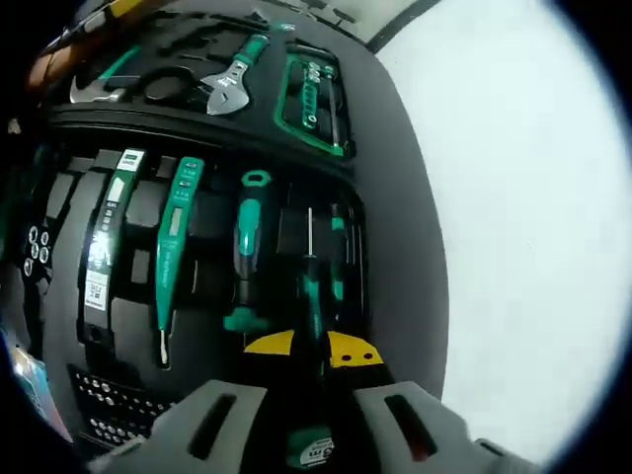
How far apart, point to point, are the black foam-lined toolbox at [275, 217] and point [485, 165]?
36.7 cm.

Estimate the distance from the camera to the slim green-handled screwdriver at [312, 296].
12.6 cm.

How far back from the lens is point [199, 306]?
9.5 cm.

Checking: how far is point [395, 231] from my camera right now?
23.1 cm.

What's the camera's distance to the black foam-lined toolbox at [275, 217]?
13.4 cm.

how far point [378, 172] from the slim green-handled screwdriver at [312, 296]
18.9 cm.

